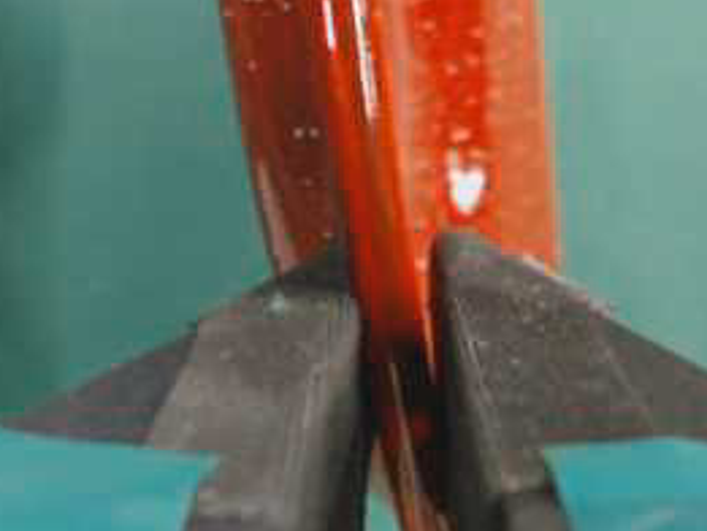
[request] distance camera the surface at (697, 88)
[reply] About 41.0cm
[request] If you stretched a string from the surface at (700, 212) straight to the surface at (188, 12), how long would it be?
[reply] About 12.9cm
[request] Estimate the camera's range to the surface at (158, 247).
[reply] About 39.4cm
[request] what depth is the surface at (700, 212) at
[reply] About 40.6cm
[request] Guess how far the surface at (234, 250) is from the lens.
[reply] About 39.4cm
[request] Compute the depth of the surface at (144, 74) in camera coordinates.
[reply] About 40.0cm
